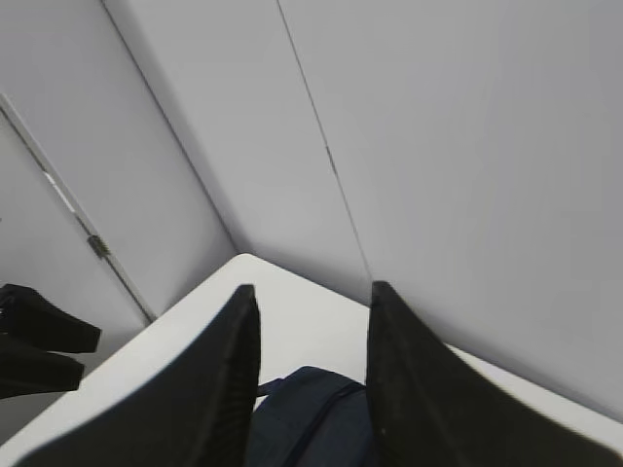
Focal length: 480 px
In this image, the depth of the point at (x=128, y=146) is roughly 0.863 meters.
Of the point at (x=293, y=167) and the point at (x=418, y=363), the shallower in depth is the point at (x=418, y=363).
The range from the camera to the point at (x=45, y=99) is 0.749 meters.
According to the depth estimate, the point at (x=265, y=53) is 0.630 meters from the camera.
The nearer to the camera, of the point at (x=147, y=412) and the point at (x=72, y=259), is the point at (x=147, y=412).
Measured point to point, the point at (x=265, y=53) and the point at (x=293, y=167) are 0.184 meters apart.
